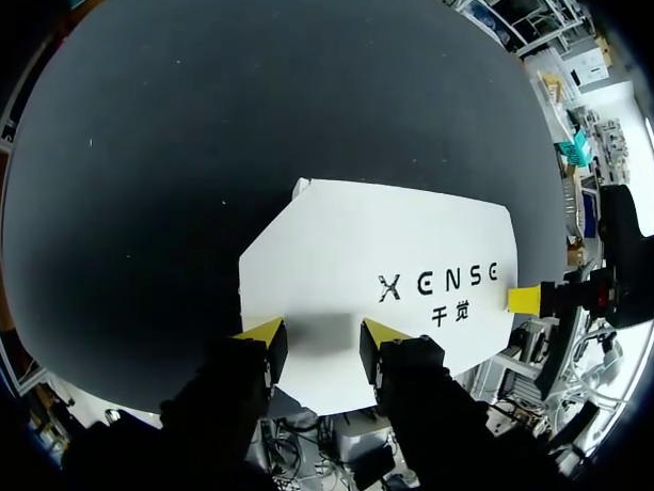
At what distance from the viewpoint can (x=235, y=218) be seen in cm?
14.1

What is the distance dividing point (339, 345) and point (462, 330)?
0.351 feet

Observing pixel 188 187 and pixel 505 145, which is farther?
pixel 505 145

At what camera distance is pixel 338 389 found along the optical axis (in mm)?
122

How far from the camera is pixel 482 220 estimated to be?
160 millimetres

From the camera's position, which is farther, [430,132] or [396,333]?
[430,132]

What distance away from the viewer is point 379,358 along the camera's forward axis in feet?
0.27

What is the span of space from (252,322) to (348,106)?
17.4cm

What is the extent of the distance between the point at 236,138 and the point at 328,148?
68 mm

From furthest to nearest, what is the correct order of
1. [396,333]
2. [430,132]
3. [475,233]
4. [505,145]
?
[505,145]
[430,132]
[475,233]
[396,333]

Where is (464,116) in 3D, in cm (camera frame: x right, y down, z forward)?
(16.6, -15.2, 20.0)

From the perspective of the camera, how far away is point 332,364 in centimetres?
12.1

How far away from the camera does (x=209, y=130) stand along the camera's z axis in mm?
133

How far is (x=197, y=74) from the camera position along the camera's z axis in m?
0.12

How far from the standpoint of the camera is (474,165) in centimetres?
20.2

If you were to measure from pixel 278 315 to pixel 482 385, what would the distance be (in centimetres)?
187.4

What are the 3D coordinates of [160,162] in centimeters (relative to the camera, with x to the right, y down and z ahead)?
(-12.2, -6.0, 12.3)
